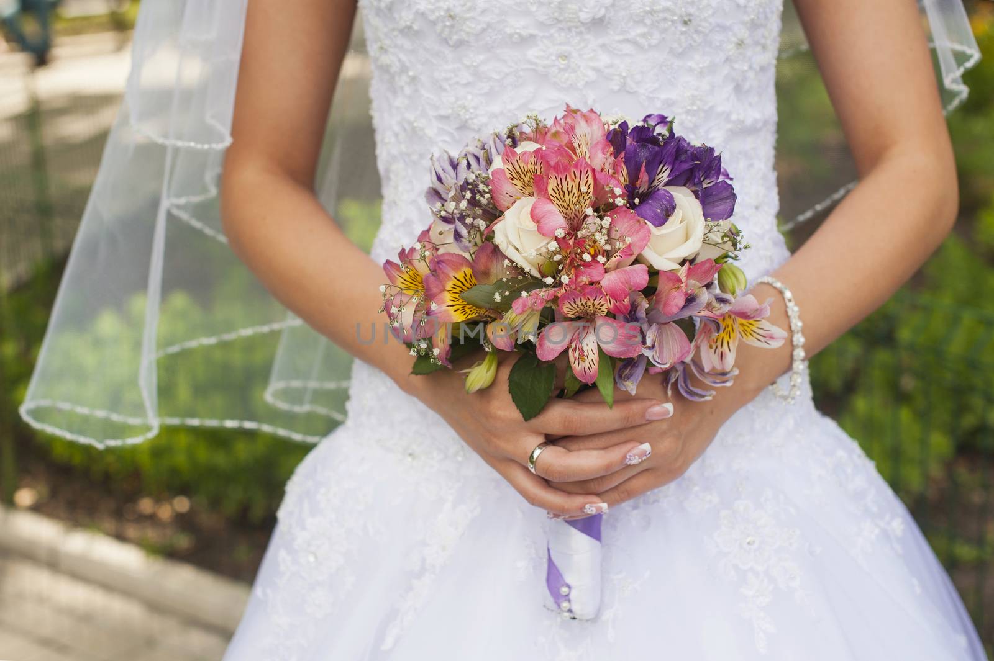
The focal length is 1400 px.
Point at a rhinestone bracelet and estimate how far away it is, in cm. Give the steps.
Position in the image: (794, 342)
Edge pixels: (781, 282), (793, 402)
Span in pixels = sqrt((793 - 781)^2 + (402 - 282)^2) = 121 px
Physical span: about 6.7 cm
Depth = focal length * physical span / span in pixels = 1400 * 6.7 / 121 = 77.5 cm
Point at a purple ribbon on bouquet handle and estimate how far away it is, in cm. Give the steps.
Position in the image: (574, 565)
Edge pixels: (574, 617), (576, 519)
Span in pixels = sqrt((576 - 574)^2 + (617 - 519)^2) = 98 px
Physical span: about 5.1 cm
Depth = focal length * physical span / span in pixels = 1400 * 5.1 / 98 = 72.9 cm
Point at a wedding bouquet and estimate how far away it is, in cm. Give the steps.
Position in the image: (579, 277)
Edge pixels: (576, 110), (579, 614)
Span in pixels = sqrt((579 - 576)^2 + (614 - 110)^2) = 504 px
Physical span: about 23.8 cm
Depth = focal length * physical span / span in pixels = 1400 * 23.8 / 504 = 66.1 cm
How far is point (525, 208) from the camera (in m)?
0.653
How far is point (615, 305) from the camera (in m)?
0.637
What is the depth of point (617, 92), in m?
0.783
